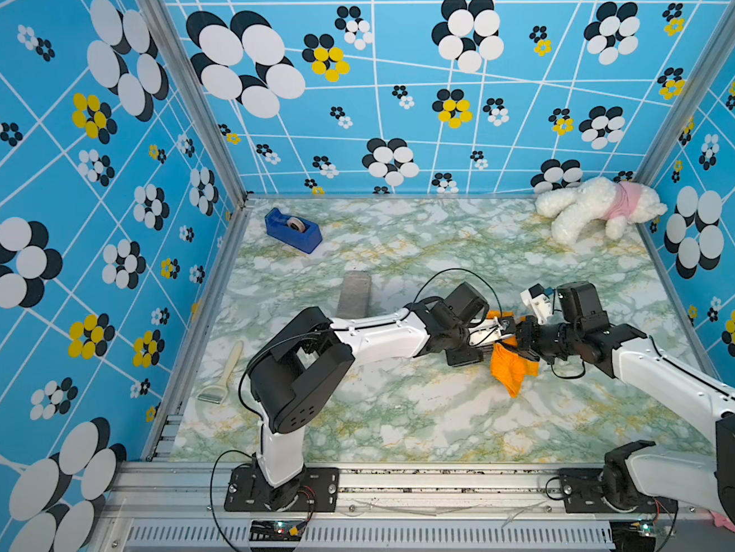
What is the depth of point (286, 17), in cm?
88.0
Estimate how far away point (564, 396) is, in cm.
86.2
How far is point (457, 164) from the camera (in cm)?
119.1
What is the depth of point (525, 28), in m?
0.90
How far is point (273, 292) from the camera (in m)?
1.02
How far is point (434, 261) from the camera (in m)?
1.08
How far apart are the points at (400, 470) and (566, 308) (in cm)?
44.0
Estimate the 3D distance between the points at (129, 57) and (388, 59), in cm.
51.9
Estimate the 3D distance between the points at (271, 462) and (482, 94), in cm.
88.5
